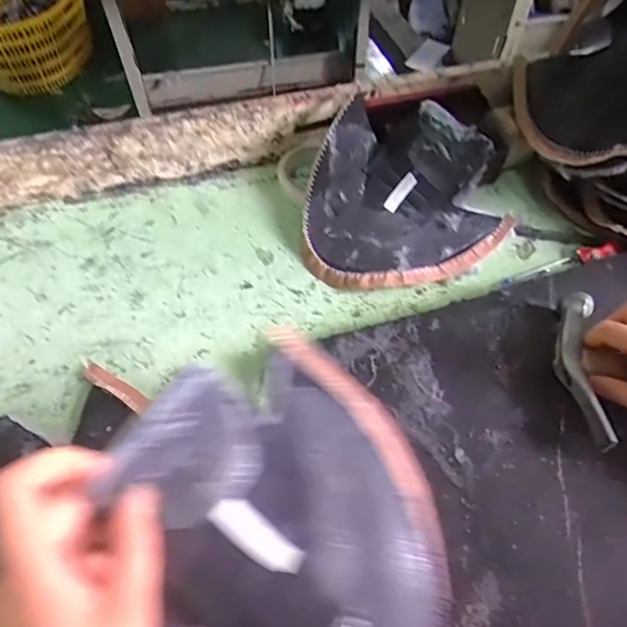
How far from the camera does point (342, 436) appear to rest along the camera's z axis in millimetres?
325

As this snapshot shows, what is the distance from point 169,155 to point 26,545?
1.521ft

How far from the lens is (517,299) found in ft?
1.57

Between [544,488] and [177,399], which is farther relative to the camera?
[544,488]

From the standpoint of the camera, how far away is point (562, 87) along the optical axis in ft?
1.99

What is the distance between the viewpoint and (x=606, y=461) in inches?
15.31

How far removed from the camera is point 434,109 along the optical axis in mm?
522

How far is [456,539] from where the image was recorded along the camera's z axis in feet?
1.17

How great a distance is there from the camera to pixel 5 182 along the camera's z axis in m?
0.55

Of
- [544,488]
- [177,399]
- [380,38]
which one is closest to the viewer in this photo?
[177,399]

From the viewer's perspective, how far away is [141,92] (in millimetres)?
1558

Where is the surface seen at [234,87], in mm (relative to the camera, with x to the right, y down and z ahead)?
(-265, -759, 1661)

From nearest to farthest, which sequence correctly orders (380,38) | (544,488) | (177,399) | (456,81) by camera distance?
(177,399), (544,488), (456,81), (380,38)

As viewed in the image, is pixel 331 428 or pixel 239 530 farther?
pixel 331 428

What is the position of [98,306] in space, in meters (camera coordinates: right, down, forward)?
(-0.214, -0.007, 0.494)

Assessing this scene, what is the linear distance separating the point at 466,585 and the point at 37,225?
0.55m

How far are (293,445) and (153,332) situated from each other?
230mm

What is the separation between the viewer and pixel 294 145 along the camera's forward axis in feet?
2.03

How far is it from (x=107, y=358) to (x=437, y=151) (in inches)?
15.68

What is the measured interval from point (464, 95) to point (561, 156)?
179 mm

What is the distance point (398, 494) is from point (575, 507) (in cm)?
15.5

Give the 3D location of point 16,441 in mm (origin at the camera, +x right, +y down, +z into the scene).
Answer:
(-233, 100, 388)

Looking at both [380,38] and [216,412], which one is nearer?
[216,412]
